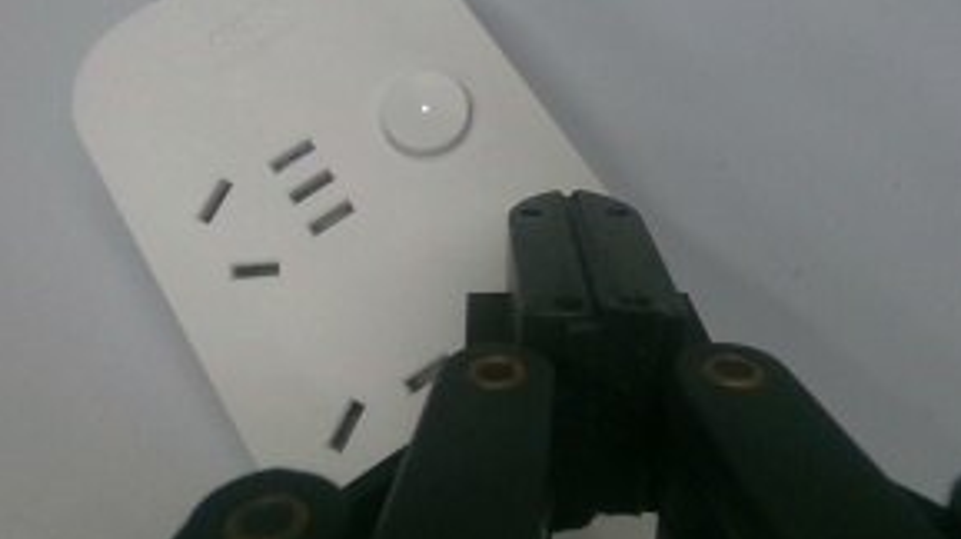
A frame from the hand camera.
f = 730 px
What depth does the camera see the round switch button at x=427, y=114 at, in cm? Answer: 11.8 cm
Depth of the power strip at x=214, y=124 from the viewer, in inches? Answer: 4.7 in
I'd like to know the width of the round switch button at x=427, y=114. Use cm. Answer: 1.5 cm
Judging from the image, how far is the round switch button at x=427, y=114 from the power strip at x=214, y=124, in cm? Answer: 3.6 cm
